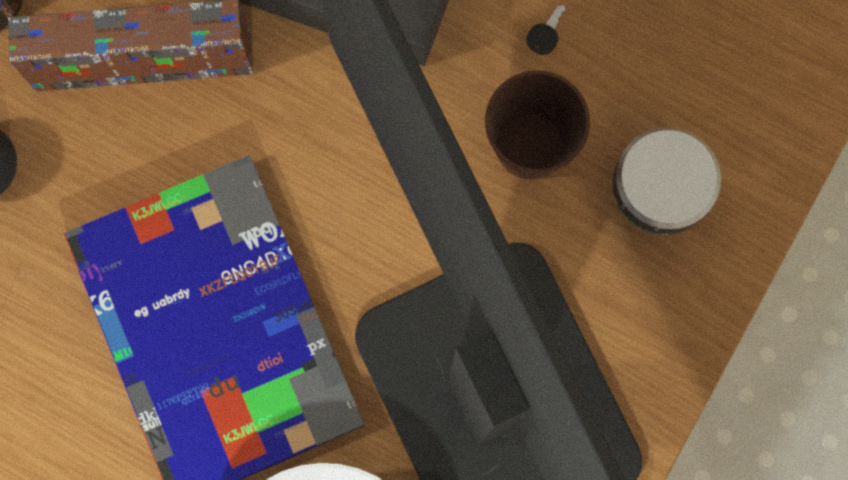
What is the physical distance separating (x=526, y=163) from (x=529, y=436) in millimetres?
287

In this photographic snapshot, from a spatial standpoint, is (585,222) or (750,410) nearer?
(585,222)

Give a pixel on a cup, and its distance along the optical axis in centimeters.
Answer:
(536, 123), 130.2 centimeters

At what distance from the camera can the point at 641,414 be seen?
1.26m

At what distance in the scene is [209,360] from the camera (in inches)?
49.23

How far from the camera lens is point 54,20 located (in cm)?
122.9

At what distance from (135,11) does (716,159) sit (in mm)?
481

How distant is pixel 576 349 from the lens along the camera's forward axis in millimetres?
1263

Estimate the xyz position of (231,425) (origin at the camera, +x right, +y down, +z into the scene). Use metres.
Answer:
(-0.153, 0.148, 1.241)

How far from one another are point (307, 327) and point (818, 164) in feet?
1.46

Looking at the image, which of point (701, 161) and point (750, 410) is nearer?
point (701, 161)

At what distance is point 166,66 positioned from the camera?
1.27m

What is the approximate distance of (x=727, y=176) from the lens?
1.30m

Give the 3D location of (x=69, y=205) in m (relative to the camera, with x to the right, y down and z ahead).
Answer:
(-0.294, -0.029, 1.293)

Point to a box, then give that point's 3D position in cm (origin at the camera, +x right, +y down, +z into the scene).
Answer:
(131, 45), at (-23.0, -15.3, 122.6)

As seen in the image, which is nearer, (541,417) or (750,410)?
(541,417)

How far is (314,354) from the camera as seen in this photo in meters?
1.25

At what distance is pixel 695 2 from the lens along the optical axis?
1.32 m

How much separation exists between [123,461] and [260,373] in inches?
5.22
